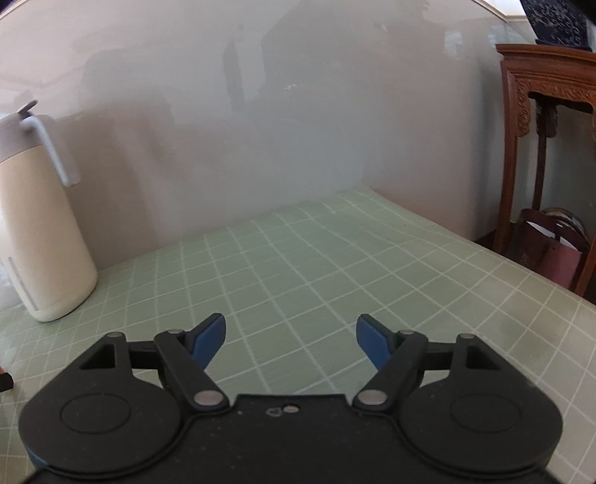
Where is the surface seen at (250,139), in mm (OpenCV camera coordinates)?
(-64, -172, 392)

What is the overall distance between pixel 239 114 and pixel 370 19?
1.069 feet

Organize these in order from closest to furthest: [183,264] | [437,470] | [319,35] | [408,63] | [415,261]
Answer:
[437,470], [415,261], [183,264], [319,35], [408,63]

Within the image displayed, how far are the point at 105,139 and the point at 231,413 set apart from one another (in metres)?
0.410

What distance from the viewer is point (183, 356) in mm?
74

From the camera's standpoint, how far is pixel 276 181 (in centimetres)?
43.4

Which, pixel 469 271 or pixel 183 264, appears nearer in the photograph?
pixel 469 271

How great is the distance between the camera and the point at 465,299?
19.4 cm

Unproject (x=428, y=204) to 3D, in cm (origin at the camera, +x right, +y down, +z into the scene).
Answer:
(31.5, -11.2, 58.4)

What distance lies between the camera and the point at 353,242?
0.309m

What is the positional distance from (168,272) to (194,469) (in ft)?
0.997

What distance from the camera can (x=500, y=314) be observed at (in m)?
0.168

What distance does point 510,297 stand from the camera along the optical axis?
0.178 m

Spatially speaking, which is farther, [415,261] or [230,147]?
[230,147]

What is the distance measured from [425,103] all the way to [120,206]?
61.0cm

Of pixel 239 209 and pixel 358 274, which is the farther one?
pixel 239 209

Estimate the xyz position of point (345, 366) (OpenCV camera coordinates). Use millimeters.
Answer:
(34, 73, 167)

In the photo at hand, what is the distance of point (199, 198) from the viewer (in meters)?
0.397

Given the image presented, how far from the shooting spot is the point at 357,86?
41.8 centimetres

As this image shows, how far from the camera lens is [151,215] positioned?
377 mm

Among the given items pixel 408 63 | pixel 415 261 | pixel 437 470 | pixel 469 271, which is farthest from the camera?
pixel 408 63

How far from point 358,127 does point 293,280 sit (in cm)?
33.3

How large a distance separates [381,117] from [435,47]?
264 millimetres
